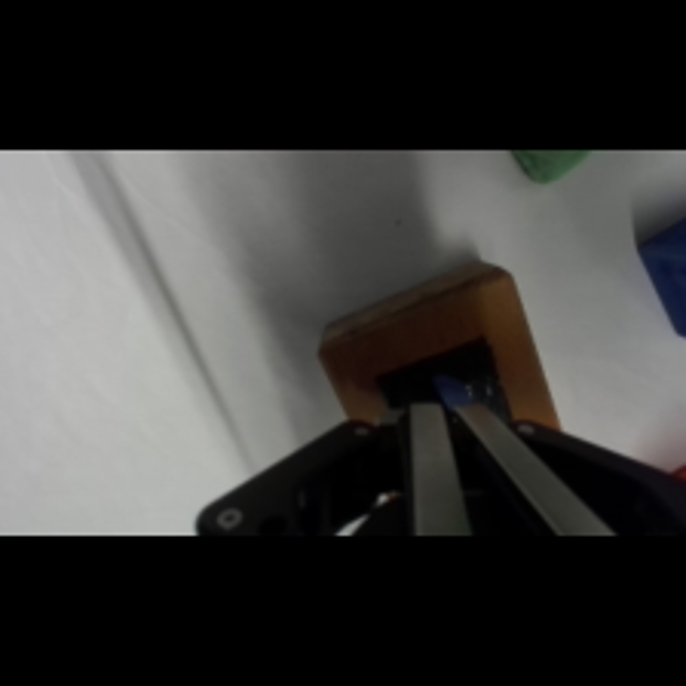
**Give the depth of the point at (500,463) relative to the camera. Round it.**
Approx. 9cm.

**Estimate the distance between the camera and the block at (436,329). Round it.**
Approx. 16cm.

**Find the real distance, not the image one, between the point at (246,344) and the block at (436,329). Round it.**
Approx. 10cm.

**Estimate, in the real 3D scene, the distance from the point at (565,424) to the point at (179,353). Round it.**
Approx. 22cm.

